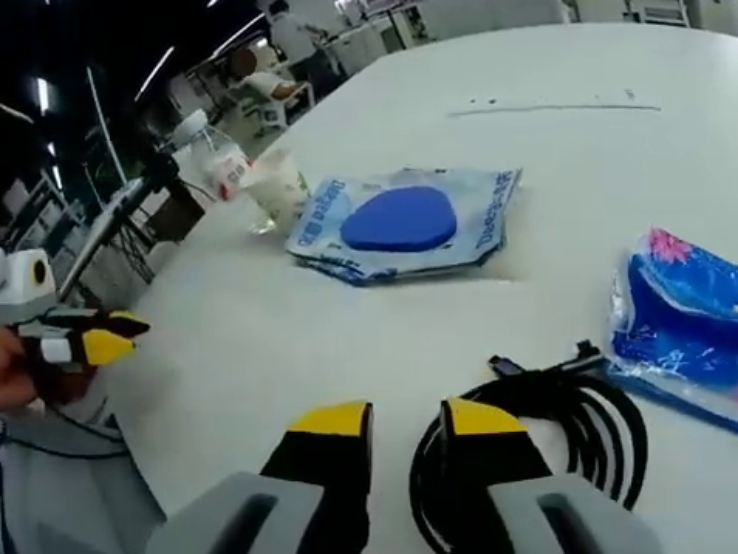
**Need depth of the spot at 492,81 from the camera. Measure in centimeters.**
43.1 centimetres.

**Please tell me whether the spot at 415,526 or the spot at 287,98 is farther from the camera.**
The spot at 287,98.

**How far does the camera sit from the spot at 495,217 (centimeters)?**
21.7 centimetres.

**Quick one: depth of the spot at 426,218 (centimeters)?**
26.3 centimetres.

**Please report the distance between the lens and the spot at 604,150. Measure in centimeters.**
23.3 centimetres.

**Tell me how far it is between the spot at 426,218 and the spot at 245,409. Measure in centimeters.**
21.4 centimetres.

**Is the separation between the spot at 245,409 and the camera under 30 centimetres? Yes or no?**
Yes.

